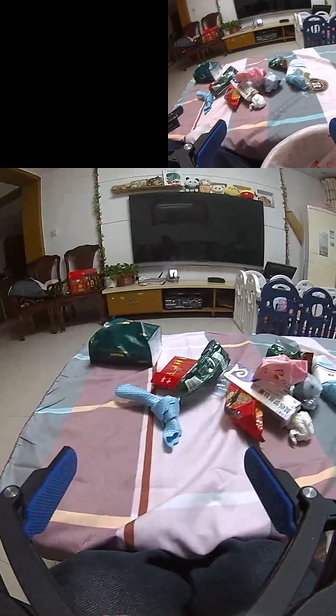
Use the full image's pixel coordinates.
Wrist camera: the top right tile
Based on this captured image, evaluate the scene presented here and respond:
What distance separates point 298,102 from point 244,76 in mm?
189

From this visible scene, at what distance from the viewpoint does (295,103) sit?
34.8 centimetres

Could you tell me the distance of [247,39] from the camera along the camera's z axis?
2381mm

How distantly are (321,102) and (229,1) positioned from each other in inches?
113.91

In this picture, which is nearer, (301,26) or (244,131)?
(244,131)

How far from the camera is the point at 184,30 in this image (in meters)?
2.729

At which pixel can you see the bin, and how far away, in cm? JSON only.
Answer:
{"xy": [280, 155], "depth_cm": 23.7}

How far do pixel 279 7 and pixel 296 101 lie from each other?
8.623 ft

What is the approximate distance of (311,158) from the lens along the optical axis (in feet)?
0.917

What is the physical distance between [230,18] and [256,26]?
2.343 feet

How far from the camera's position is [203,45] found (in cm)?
246.4

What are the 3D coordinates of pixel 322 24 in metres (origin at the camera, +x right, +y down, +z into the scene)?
(0.886, -0.802, 1.298)

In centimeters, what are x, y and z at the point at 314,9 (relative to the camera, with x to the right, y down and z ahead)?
(126.2, -166.3, 207.7)

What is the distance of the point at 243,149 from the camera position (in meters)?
0.291

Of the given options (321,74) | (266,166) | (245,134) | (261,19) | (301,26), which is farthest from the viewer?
(261,19)

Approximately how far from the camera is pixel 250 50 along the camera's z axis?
7.966ft

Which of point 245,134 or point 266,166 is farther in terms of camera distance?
point 245,134

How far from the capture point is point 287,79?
419mm
